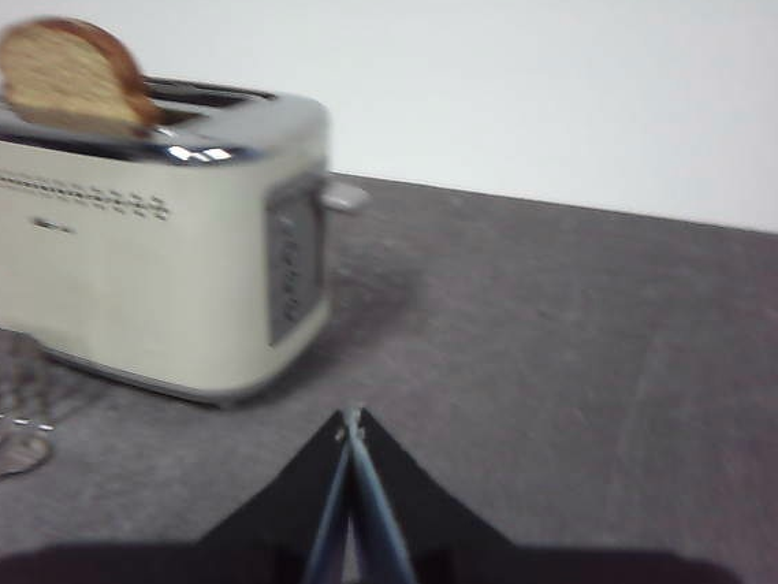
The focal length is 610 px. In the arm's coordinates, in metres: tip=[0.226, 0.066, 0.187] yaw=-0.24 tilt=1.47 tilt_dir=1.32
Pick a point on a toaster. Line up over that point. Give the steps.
Toaster: pixel (136, 240)
Spot straight below the gripper: below the picture
Error right in the picture: about -0.120 m
Error up in the picture: about 0.234 m
Picture right, in the arm's axes = (cos(yaw), sin(yaw)) = (cos(-0.24), sin(-0.24)) = (0.971, -0.238)
Picture up, in the arm's axes = (-sin(yaw), cos(yaw)) = (0.238, 0.971)
Move = error right * picture right + error up * picture up = -0.120 * (0.971, -0.238) + 0.234 * (0.238, 0.971) = (-0.061, 0.256) m
Target = tip + move = (0.226, 0.066) + (-0.061, 0.256) = (0.165, 0.322) m
Distance to move = sqrt((-0.061)^2 + 0.256^2) = 0.263 m
Lined up already (within 0.02 m)? 0.263 >= 0.02, so no
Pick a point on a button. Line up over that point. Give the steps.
Button: pixel (343, 196)
Spot straight below the gripper: below the picture
Error right in the picture: about -0.002 m
Error up in the picture: about 0.288 m
Picture right, in the arm's axes = (cos(yaw), sin(yaw)) = (cos(-0.24), sin(-0.24)) = (0.971, -0.238)
Picture up, in the arm's axes = (-sin(yaw), cos(yaw)) = (0.238, 0.971)
Move = error right * picture right + error up * picture up = -0.002 * (0.971, -0.238) + 0.288 * (0.238, 0.971) = (0.067, 0.280) m
Target = tip + move = (0.226, 0.066) + (0.067, 0.280) = (0.293, 0.346) m
Distance to move = sqrt(0.067^2 + 0.280^2) = 0.288 m
Lined up already (within 0.02 m)? 0.288 >= 0.02, so no
